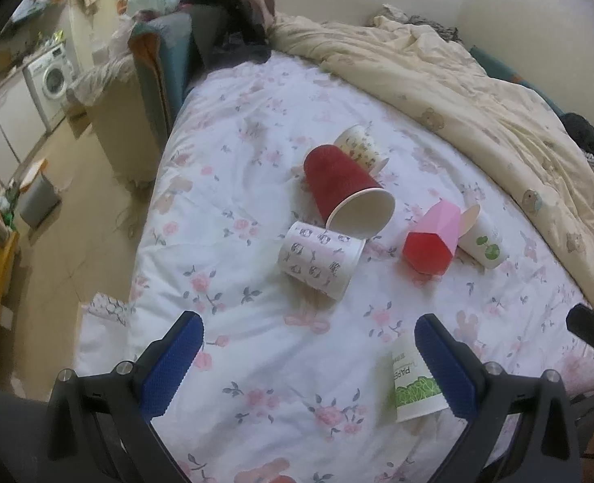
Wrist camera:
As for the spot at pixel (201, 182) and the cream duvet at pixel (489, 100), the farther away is the cream duvet at pixel (489, 100).
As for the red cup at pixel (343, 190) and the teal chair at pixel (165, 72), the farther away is the teal chair.
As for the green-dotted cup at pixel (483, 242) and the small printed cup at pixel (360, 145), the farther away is the small printed cup.
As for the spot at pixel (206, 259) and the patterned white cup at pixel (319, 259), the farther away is the spot at pixel (206, 259).
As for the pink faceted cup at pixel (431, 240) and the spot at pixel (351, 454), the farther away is the pink faceted cup at pixel (431, 240).
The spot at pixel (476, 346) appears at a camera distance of 9.0 in.
